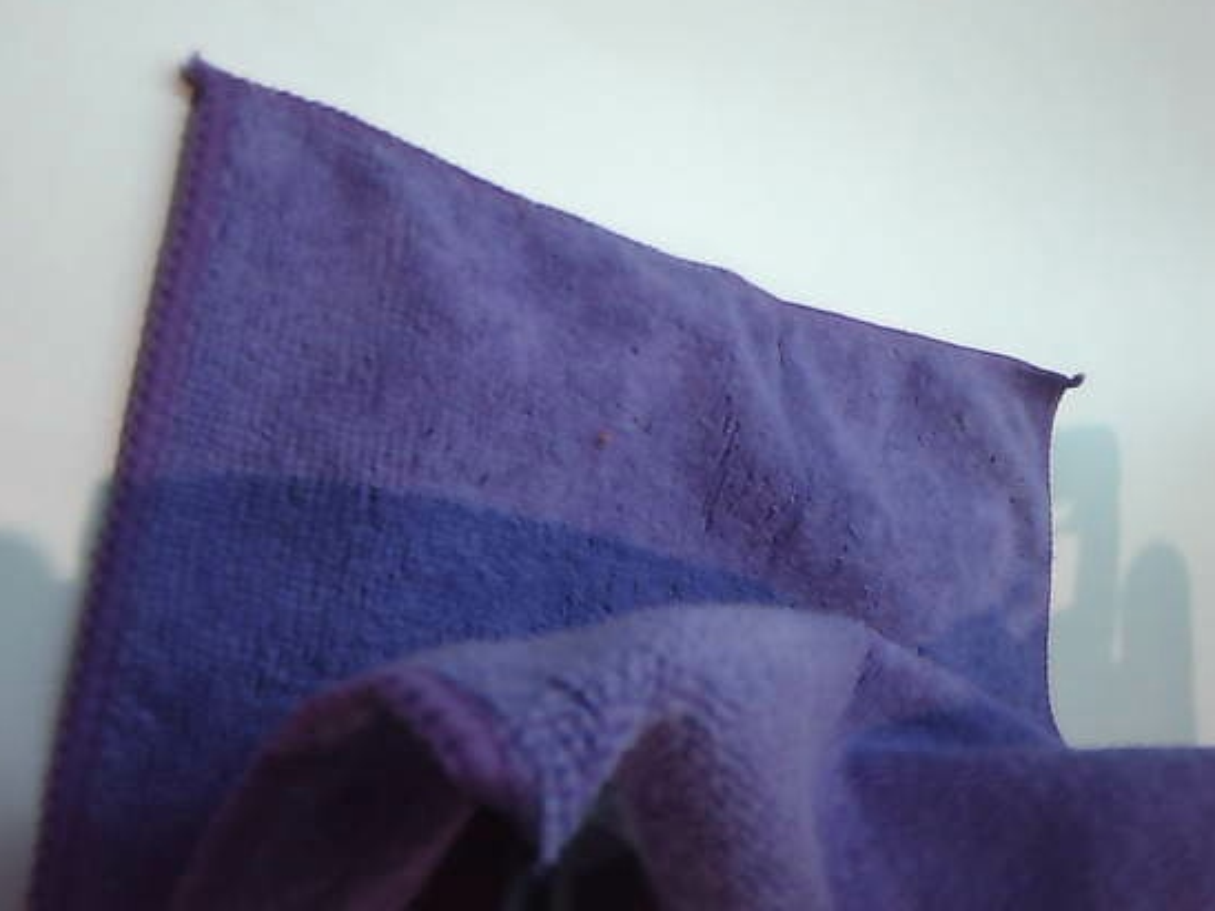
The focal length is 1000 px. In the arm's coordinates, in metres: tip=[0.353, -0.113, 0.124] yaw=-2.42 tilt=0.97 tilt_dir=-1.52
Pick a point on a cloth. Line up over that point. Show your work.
Cloth: pixel (542, 561)
Going straight down, the gripper lands at: (239, 701)
Offset right in the picture ≈ 0.057 m
Offset up in the picture ≈ 0.022 m
Picture right, in the arm's axes = (cos(yaw), sin(yaw)) = (cos(-2.42), sin(-2.42)) = (-0.751, -0.661)
Picture up, in the arm's axes = (-sin(yaw), cos(yaw)) = (0.661, -0.751)
Move = offset right × picture right + offset up × picture up = 0.057 × (-0.751, -0.661) + 0.022 × (0.661, -0.751) = (-0.028, -0.054) m
New position = tip + move = (0.353, -0.113) + (-0.028, -0.054) = (0.325, -0.167) m
Distance to move = √((-0.028)² + (-0.054)²) = 0.061 m
Lined up to begin with (within 0.02 m)? 0.061 ≥ 0.02, so no
